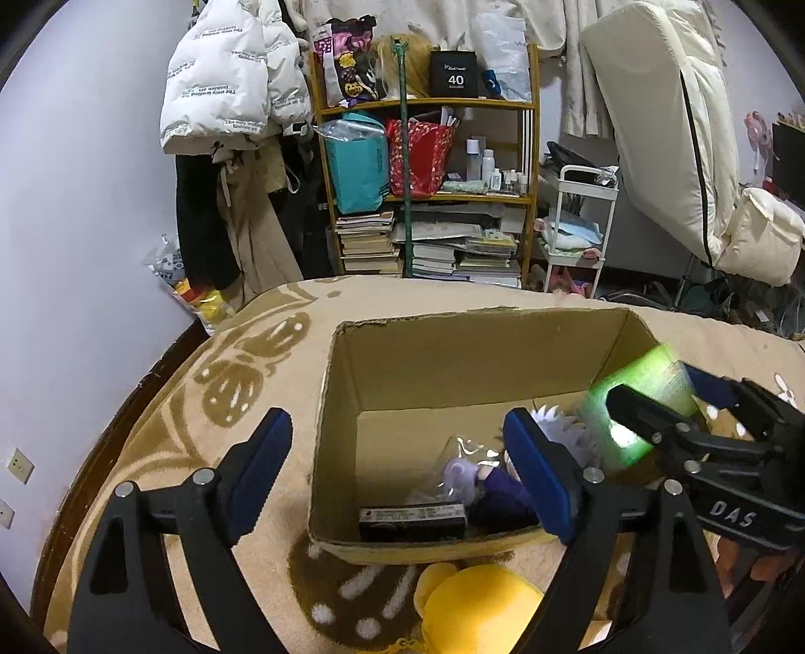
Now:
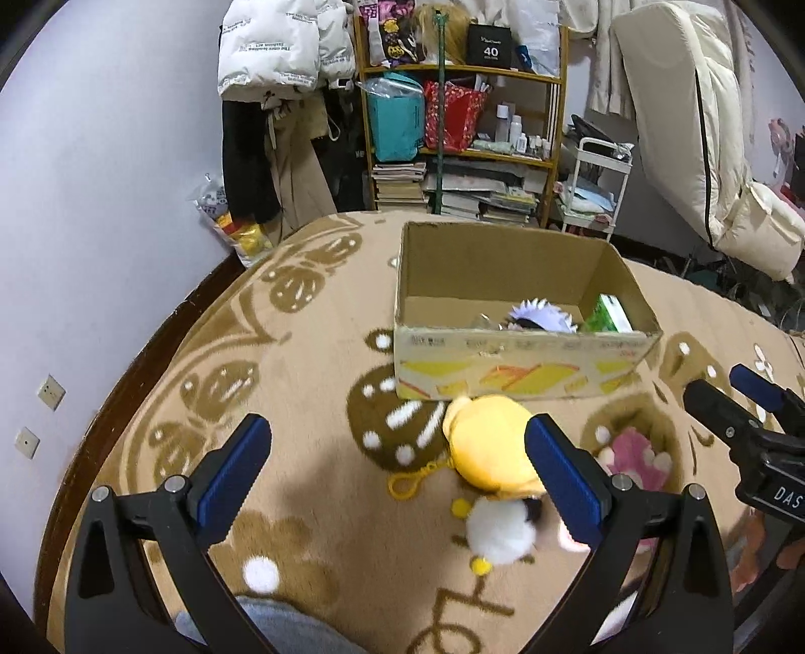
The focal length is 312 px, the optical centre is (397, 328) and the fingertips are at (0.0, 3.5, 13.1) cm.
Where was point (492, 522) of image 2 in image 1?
out of view
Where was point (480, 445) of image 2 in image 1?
[464, 636]
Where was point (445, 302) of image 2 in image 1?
[412, 416]
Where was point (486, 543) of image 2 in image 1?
out of view
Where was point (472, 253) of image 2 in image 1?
[437, 351]
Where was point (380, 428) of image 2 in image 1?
[332, 600]
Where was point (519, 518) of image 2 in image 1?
out of view
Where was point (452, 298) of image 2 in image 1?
[421, 408]
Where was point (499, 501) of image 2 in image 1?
out of view
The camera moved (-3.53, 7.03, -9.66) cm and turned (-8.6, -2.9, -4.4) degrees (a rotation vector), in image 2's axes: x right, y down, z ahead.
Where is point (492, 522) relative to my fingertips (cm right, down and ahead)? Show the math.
Same point in image 1: out of view, so can't triangulate
Depth by eye ≈ 19.6 cm
Right of the camera ≈ 7.3 cm
Down from the camera ≈ 14.9 cm
From the fingertips = (right, down, depth) - fingertips = (7.3, 14.9, 19.6) - (0.0, 3.5, 13.1) = (7.3, 11.4, 6.5) cm
Between the fingers? no
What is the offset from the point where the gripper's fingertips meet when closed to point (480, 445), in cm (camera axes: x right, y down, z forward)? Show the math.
Same point in image 1: (464, 636)
Lens distortion: too large to triangulate
Depth by eye ≈ 23.2 cm
Right of the camera ≈ 6.7 cm
Down from the camera ≈ 9.5 cm
From the fingertips = (right, down, depth) - fingertips = (6.7, 9.5, 23.2) - (0.0, 3.5, 13.1) = (6.7, 6.0, 10.1) cm
Between the fingers? no
